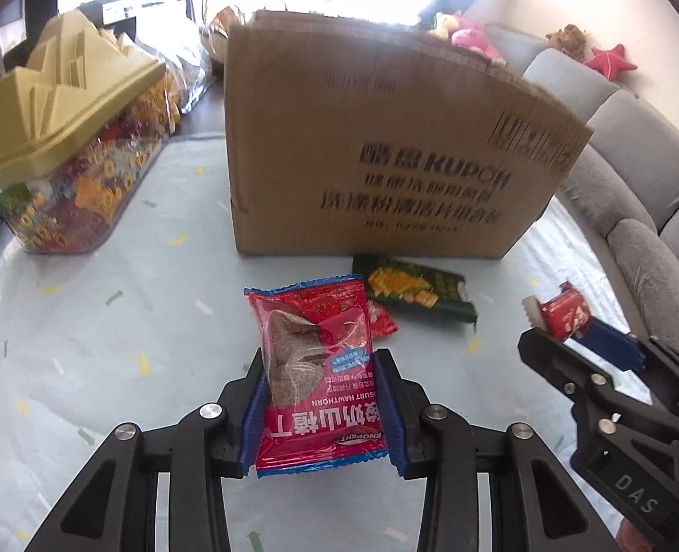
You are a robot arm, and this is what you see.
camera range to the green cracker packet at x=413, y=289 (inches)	7.2
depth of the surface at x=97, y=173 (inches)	6.2
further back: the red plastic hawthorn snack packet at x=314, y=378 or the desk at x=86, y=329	desk
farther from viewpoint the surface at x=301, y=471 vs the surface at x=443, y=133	surface at x=443, y=133
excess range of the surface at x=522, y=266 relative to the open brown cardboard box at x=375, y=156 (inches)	4.2
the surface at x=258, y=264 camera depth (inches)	7.7
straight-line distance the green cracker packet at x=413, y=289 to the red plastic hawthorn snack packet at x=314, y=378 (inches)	3.8
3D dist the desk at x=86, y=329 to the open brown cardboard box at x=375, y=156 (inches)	8.1
